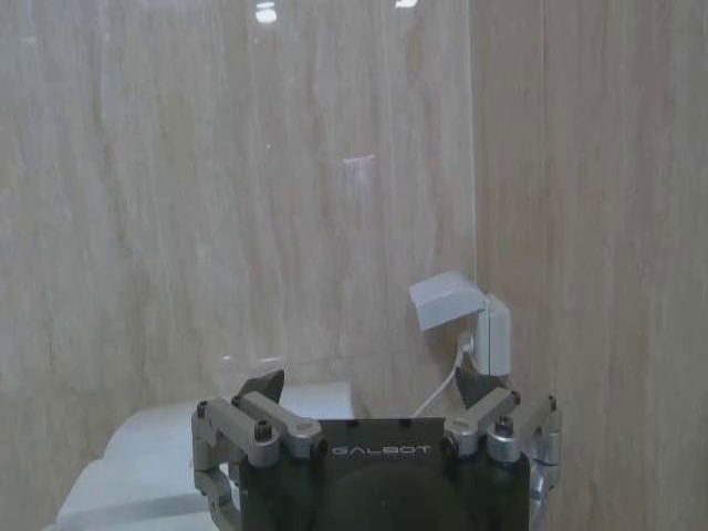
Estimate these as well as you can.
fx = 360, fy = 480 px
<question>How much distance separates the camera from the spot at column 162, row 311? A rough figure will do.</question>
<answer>~73 centimeters.</answer>
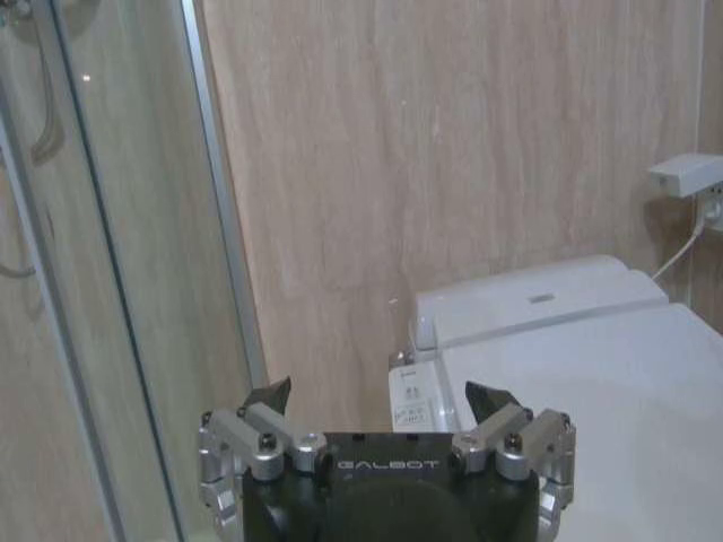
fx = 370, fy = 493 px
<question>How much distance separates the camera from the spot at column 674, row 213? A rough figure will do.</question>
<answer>~88 centimeters.</answer>
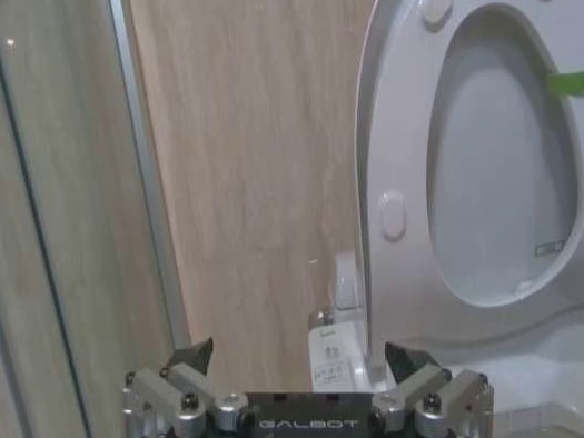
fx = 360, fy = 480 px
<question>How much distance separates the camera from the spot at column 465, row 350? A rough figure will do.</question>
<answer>~57 centimeters.</answer>
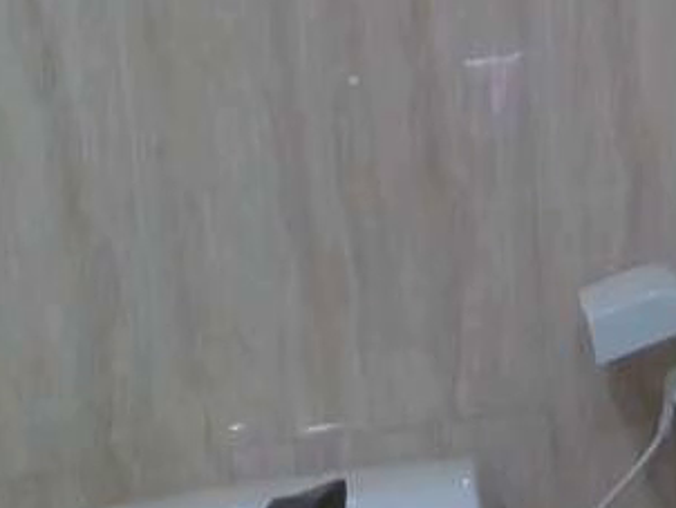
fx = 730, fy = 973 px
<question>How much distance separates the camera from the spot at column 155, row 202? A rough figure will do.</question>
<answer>~87 centimeters.</answer>
